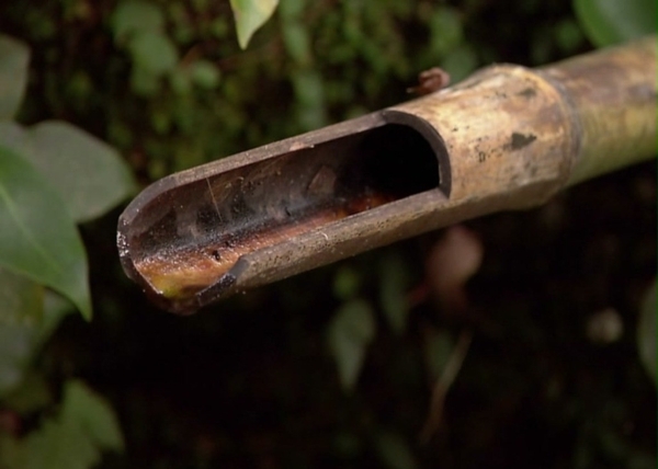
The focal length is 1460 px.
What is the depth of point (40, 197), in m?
0.738
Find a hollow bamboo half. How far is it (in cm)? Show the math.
Location: (389, 173)
Edge pixels: (122, 261), (653, 90)
Apparent size = √((653 − 122)² + (261 − 90)²) = 558 px
Real size ≈ 23.6 cm
Distance = focal length × real size / apparent size = 1460 × 23.6 / 558 = 61.7 cm
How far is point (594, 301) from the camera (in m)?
1.169
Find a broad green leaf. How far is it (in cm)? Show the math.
Location: (648, 332)
Edge pixels: (654, 282), (654, 382)
Apparent size = 382 − 282 = 100 px
Real size ≈ 6.5 cm
Distance = focal length × real size / apparent size = 1460 × 6.5 / 100 = 94.9 cm
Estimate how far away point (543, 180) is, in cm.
67.6
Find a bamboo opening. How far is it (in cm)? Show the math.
Location: (274, 204)
Edge pixels: (132, 256), (430, 145)
Apparent size = √((430 − 132)² + (256 − 145)²) = 318 px
Real size ≈ 13.0 cm
Distance = focal length × real size / apparent size = 1460 × 13.0 / 318 = 59.7 cm
